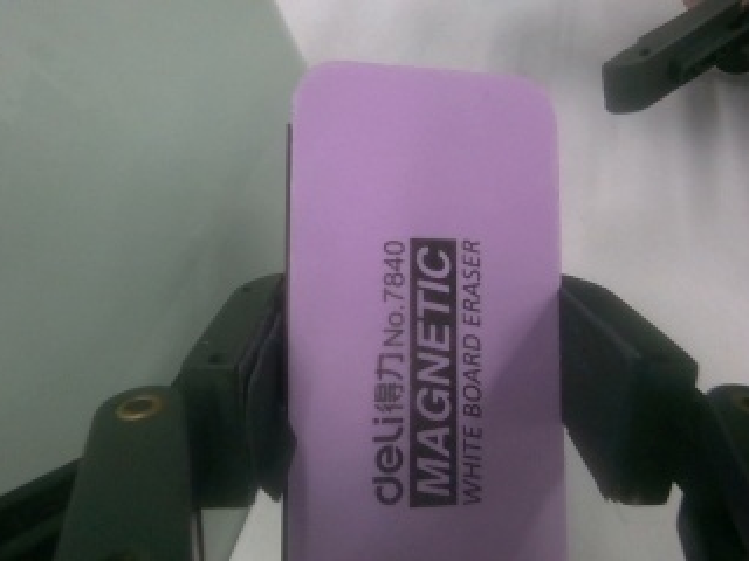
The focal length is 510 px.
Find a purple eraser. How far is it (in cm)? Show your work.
Position in the image: (427, 473)
Edges: (289, 312), (555, 312)
Apparent size = 555 − 289 = 266 px
Actual size ≈ 4.3 cm
Depth = focal length × actual size / apparent size = 510 × 4.3 / 266 = 8.2 cm
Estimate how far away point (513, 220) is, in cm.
8.4
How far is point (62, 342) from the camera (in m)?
0.098
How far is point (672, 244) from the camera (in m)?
0.205
